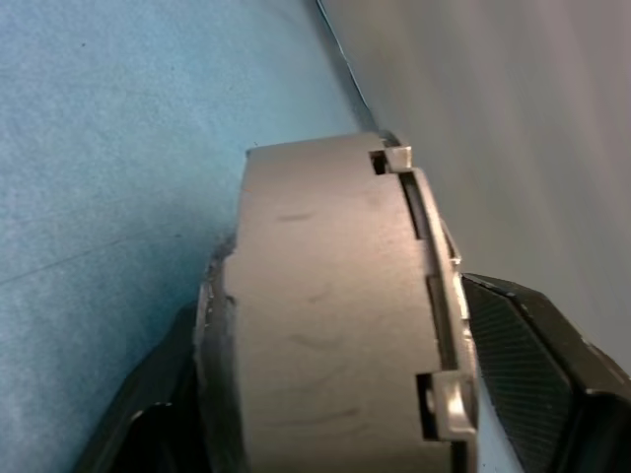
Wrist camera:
| pixel (292, 323) depth value | 2.4 inches. |
| foreground pick, pixel (105, 302) vs pixel (127, 156) | Pixel (105, 302). |
| pixel (43, 180) camera depth | 3.3 inches. |
